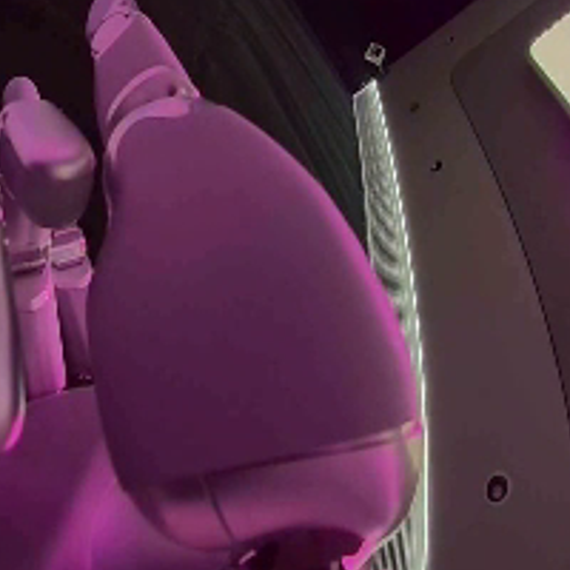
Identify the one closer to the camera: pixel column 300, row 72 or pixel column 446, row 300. pixel column 446, row 300
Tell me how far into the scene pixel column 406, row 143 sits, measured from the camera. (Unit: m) 2.26 metres
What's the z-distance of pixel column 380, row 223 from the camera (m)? 2.11 metres
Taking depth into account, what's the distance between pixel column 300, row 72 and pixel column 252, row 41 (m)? 0.52 metres
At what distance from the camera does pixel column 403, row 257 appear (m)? 1.93 metres
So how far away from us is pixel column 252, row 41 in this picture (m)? 1.60 metres
